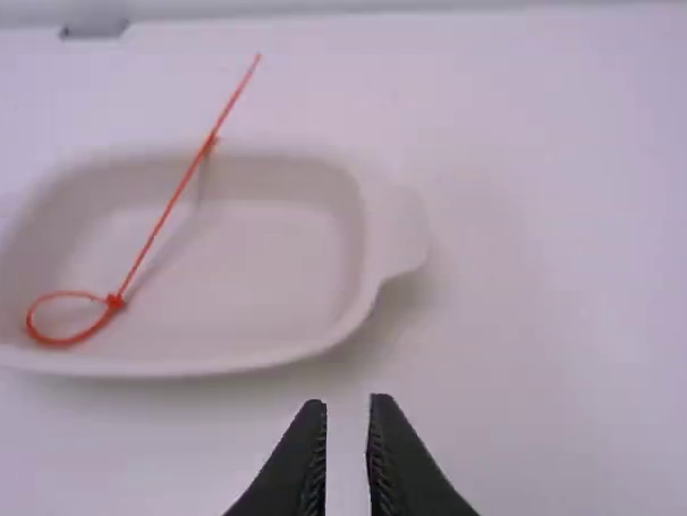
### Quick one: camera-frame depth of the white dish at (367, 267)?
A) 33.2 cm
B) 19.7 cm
B

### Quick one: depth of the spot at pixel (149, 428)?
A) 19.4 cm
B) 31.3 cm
A

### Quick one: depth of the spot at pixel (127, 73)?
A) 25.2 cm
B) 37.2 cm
B

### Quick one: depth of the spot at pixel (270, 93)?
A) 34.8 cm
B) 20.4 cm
A

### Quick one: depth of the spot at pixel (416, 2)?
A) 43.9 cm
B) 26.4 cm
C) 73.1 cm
A

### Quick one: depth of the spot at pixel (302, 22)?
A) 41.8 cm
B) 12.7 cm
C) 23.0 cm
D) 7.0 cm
A

